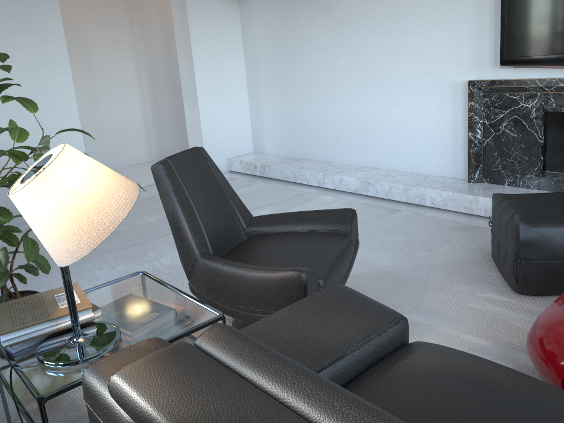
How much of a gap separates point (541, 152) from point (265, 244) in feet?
7.29

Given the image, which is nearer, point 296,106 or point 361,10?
point 361,10

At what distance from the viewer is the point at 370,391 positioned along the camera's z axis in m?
1.38

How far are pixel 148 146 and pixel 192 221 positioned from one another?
194 inches

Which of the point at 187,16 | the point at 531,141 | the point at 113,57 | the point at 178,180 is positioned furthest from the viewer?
the point at 113,57

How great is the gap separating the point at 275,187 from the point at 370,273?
2.19 m

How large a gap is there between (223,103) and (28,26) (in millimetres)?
2056

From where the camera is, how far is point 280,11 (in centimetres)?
515

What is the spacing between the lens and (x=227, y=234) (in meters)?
2.49

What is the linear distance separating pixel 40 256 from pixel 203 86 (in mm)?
3485

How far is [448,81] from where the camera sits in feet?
13.1

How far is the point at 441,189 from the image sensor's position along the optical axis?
3.87 meters

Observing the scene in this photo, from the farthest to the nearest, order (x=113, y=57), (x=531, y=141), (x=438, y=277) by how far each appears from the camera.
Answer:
(x=113, y=57), (x=531, y=141), (x=438, y=277)

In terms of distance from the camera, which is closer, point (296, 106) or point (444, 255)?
point (444, 255)

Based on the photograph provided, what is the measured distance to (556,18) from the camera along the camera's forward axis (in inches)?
126

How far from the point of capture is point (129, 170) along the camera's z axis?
6.46 m

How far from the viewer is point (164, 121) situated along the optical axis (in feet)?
23.0

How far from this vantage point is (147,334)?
5.39 feet

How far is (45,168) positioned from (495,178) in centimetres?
334

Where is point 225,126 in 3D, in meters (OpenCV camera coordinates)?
(-0.62, -0.94, 5.75)

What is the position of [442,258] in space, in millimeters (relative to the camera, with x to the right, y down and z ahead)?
(925, 268, 3035)

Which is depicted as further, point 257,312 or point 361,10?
point 361,10

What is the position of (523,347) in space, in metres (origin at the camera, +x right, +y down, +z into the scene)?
(0.95, 0.54, 2.11)
